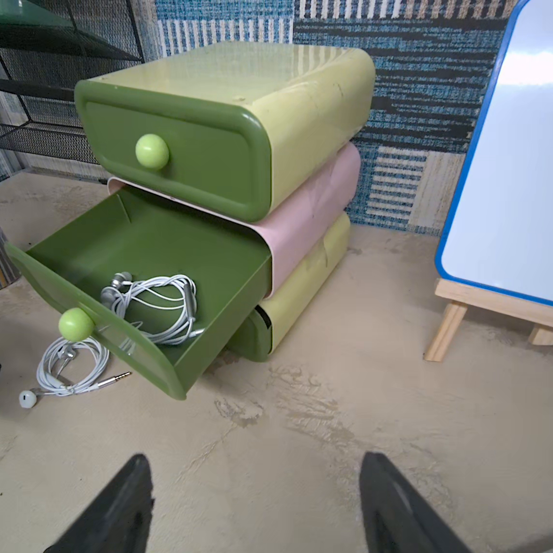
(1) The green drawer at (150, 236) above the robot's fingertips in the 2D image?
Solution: Yes.
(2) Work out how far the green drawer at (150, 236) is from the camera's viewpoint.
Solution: About 14.5 in.
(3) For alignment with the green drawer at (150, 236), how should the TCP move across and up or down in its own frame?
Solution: 4.9 in to the left, 1.1 in down.
